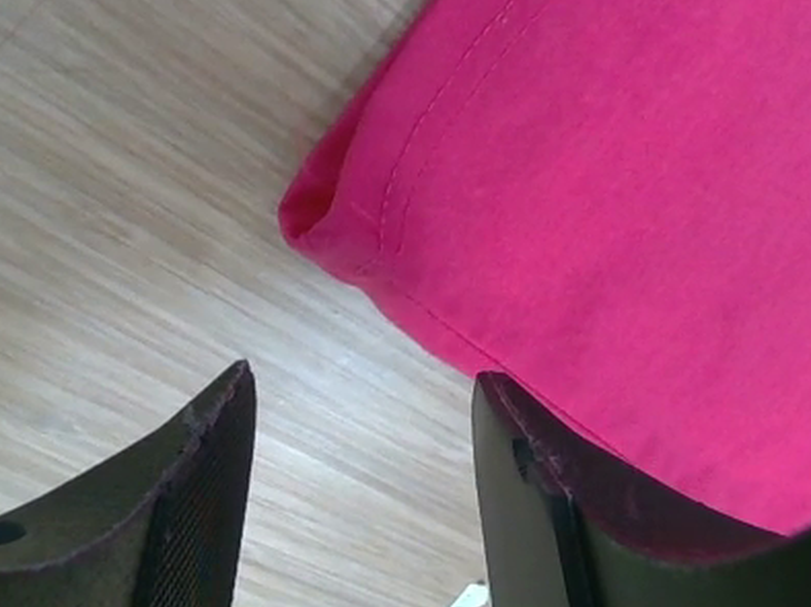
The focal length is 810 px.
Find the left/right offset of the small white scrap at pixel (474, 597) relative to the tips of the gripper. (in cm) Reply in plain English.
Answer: In the left-right direction, the small white scrap at pixel (474, 597) is displaced from the claw by 2.8 cm right.
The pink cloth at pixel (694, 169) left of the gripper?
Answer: No
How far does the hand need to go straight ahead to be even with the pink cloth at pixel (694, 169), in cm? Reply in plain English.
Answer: In the gripper's forward direction, the gap from the tips to the pink cloth at pixel (694, 169) measures 6.1 cm.
